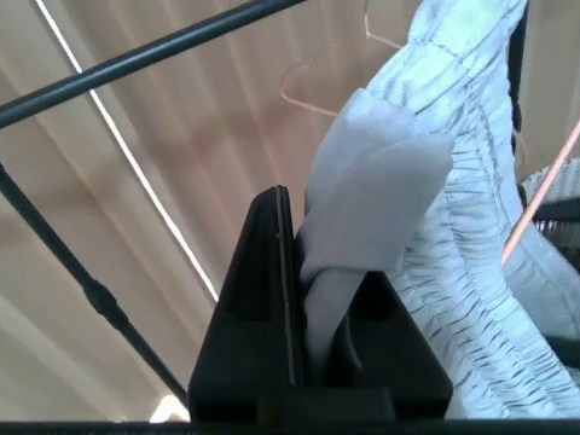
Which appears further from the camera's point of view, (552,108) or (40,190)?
(552,108)

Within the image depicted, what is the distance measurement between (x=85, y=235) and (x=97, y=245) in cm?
4.1

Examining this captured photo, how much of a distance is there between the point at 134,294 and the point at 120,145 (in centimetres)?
41.5

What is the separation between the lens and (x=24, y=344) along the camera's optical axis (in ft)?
3.029

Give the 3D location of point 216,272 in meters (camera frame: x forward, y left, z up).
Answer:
(0.973, 0.184, -0.135)

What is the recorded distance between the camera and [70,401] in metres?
1.097

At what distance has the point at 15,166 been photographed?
0.684m

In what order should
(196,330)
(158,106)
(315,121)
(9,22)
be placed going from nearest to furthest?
(9,22), (158,106), (315,121), (196,330)

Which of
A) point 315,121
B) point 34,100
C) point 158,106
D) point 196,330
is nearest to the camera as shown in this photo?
point 34,100

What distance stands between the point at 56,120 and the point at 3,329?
0.542 m

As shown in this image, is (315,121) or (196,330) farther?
(196,330)

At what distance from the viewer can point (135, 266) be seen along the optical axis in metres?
0.945

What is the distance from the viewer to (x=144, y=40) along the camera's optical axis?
2.199 ft

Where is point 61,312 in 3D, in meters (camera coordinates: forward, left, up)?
(0.905, 0.547, -0.226)

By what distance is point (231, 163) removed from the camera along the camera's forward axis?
2.792ft

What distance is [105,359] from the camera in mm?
1050

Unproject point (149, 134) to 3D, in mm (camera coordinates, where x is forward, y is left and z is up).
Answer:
(733, 268, 158)

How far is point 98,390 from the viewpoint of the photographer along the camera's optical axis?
109.5 centimetres

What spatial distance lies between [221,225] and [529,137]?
3.042 ft

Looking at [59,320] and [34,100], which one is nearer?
[34,100]

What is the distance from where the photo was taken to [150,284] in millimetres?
992

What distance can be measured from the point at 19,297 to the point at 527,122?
1.371 m

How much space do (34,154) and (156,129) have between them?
0.748 ft
